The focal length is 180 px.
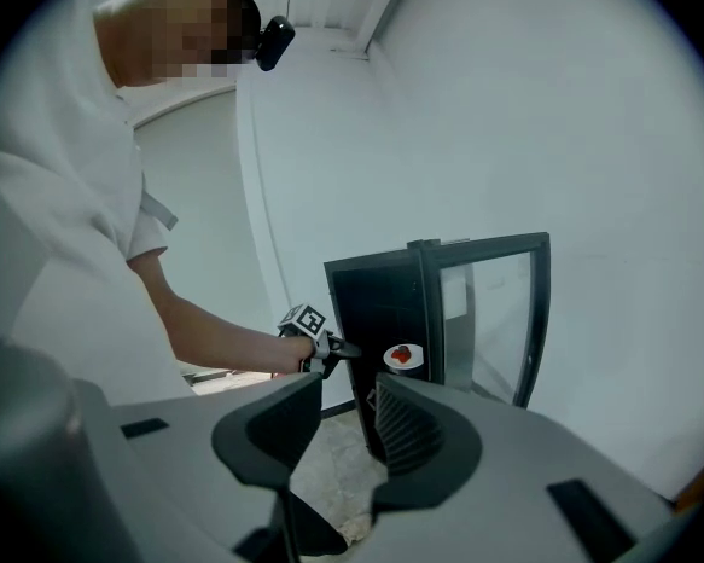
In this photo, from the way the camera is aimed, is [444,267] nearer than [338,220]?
Yes

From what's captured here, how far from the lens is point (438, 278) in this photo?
0.302m

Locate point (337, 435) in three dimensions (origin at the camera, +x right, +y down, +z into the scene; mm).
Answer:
(-108, 1110, 1071)

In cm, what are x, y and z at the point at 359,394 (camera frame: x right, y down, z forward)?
(3.1, 49.0, 71.1)

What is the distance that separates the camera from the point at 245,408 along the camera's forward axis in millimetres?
59

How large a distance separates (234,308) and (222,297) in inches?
4.25

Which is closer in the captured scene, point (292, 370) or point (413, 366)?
point (292, 370)

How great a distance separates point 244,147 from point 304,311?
114.9cm

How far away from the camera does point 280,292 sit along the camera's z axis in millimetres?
1051

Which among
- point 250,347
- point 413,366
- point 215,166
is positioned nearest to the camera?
point 250,347

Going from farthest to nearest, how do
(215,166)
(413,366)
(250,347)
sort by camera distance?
(215,166), (413,366), (250,347)

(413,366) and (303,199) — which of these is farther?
(303,199)

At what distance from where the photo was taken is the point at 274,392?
76mm

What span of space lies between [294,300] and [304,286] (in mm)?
106

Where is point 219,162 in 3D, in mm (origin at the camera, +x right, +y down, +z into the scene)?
(-861, -781, 920)

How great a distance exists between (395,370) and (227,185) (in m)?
1.368

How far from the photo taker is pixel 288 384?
86 millimetres

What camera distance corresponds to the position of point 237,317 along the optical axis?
1.094 m

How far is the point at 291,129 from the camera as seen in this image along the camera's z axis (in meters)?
0.915

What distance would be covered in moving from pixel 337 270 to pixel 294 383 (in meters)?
0.530

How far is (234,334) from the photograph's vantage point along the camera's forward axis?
281 millimetres

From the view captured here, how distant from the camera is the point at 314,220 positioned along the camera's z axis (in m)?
1.031

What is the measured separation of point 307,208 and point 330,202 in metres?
0.140
